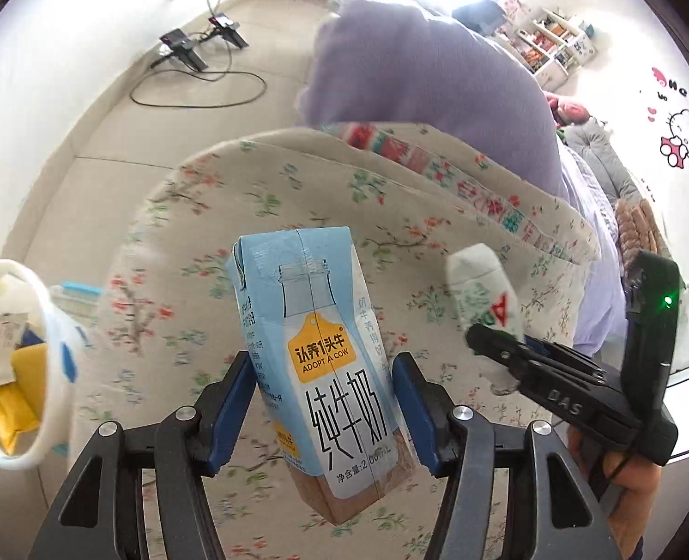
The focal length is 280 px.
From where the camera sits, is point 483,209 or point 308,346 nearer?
point 308,346

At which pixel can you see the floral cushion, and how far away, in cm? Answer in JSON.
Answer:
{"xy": [205, 232], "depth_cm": 20.7}

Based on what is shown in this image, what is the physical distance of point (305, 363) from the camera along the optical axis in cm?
9.6

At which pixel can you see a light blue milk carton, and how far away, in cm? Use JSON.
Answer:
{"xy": [321, 361], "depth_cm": 9.8}

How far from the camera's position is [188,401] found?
0.525 feet

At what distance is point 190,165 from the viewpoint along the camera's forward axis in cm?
21.1

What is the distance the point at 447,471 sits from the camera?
6.1 cm

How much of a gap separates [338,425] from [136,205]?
2.083 ft

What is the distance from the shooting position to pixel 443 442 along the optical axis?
6.8 cm

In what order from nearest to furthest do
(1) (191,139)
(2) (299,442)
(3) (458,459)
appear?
(3) (458,459), (2) (299,442), (1) (191,139)

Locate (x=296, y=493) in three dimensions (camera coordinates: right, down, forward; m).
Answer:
(-0.034, 0.162, 0.168)

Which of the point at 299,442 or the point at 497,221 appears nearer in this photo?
the point at 299,442

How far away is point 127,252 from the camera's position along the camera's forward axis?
17.0 cm

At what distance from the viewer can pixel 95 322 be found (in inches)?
5.64

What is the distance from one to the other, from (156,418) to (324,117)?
0.266m

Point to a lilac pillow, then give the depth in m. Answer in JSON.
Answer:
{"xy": [427, 75], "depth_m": 0.165}

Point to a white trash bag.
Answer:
(37, 438)

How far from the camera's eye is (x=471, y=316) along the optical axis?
6.85 inches

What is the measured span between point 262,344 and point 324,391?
28 millimetres

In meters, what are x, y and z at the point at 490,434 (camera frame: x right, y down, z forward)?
(0.042, 0.043, 0.064)

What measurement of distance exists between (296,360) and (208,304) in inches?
5.02
